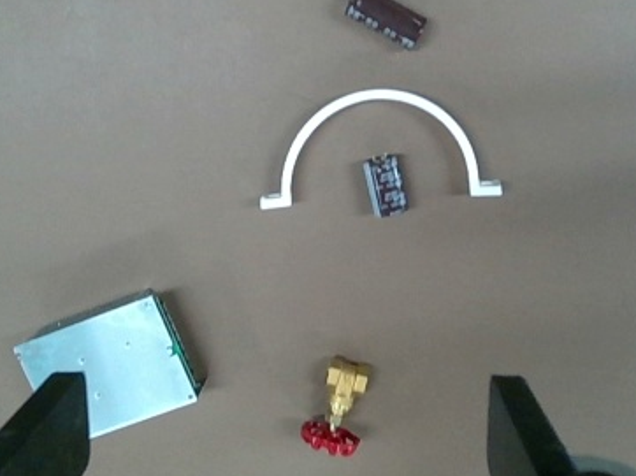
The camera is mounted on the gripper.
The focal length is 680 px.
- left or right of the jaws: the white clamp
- right
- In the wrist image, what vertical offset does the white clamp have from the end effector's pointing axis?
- up 0.002 metres
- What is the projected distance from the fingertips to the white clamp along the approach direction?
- 0.391 metres
